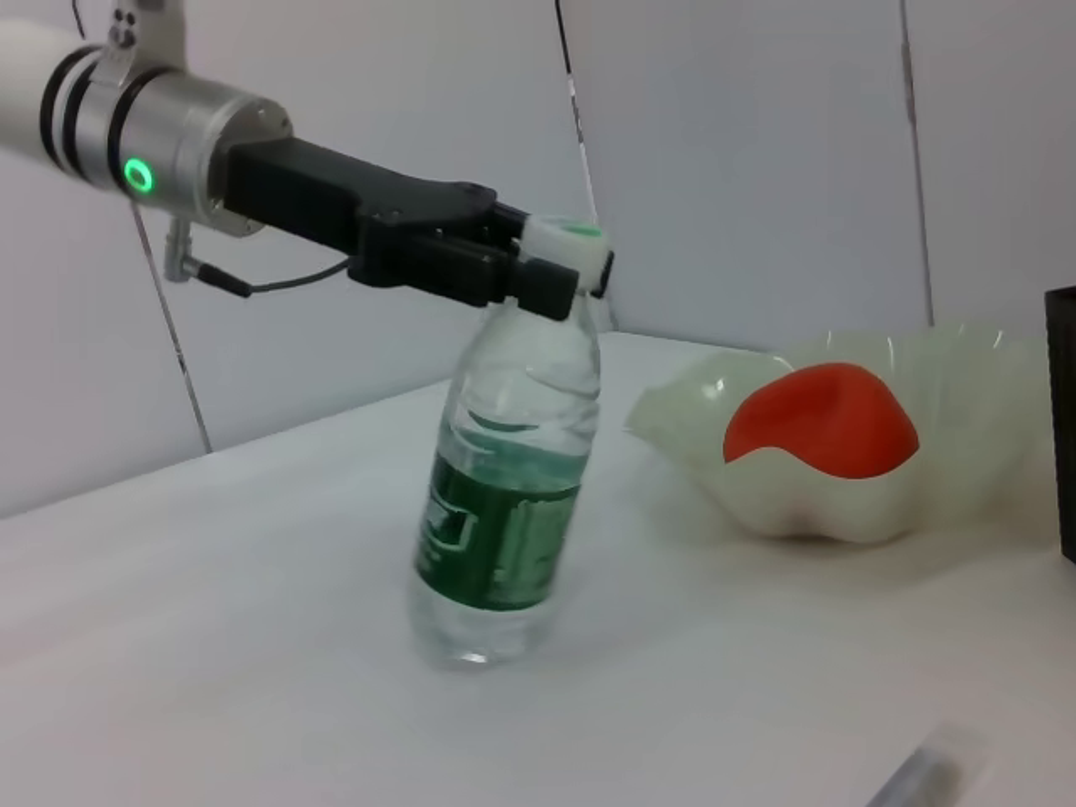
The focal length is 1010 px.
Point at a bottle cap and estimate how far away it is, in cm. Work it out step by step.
Pixel: (569, 242)
Edge pixels: (521, 238), (605, 262)
Size in pixels = sqrt((605 - 521)^2 + (262 - 238)^2) = 87 px
Real size ≈ 3.2 cm
Depth = focal length * real size / size in pixels = 1010 * 3.2 / 87 = 37.1 cm
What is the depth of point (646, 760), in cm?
33.3
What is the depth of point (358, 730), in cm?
38.6
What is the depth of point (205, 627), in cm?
50.6
